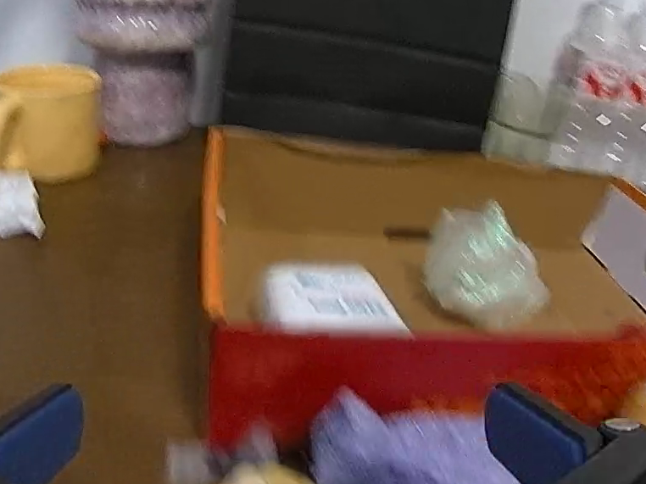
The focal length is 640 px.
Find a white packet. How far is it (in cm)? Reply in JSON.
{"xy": [331, 297], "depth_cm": 30.9}
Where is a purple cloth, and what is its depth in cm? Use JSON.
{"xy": [407, 462], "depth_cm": 21.2}
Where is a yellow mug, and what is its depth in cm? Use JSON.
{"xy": [41, 123], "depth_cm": 47.5}
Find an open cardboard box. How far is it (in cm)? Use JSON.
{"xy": [492, 360], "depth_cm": 25.3}
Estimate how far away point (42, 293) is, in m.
0.356
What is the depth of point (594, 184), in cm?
47.7
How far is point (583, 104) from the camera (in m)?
0.632
